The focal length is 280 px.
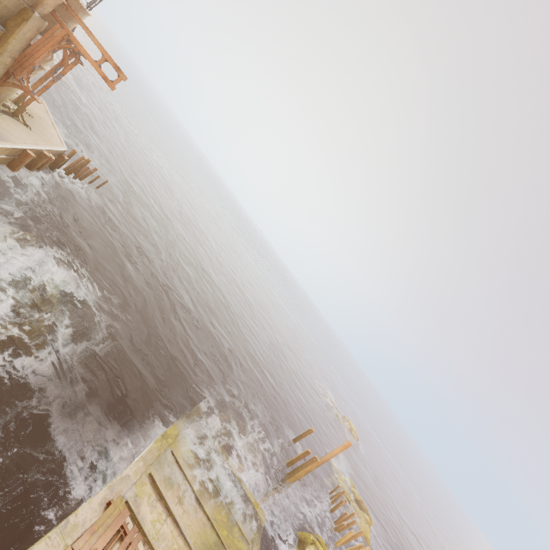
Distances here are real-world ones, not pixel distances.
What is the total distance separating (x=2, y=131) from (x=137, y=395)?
14.9 meters

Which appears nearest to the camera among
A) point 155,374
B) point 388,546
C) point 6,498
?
point 6,498

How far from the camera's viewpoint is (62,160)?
61.7 feet

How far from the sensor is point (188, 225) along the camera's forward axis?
4850 cm

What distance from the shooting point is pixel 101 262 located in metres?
18.6

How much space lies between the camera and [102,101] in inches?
2052

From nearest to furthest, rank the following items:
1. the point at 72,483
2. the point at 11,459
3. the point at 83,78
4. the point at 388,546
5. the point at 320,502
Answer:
the point at 11,459
the point at 72,483
the point at 320,502
the point at 388,546
the point at 83,78

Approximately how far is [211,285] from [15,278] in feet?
84.8

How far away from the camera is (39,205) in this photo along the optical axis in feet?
54.8

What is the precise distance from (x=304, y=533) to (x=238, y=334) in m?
20.1

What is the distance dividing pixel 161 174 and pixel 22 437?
57848 millimetres

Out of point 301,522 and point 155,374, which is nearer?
point 155,374

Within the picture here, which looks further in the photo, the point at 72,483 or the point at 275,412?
the point at 275,412

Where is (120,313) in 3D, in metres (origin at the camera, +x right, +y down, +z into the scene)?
(-9.50, 2.36, 16.94)

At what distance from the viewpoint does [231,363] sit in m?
26.7

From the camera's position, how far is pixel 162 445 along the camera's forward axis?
472 inches

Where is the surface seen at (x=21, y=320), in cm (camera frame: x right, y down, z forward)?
(-972, 176, 1052)

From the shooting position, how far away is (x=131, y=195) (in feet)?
107

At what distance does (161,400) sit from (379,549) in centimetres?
3142

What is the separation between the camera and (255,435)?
69.9 feet

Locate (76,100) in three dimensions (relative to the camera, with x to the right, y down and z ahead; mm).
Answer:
(-27102, -23810, 37625)

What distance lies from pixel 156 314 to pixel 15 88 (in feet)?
49.3
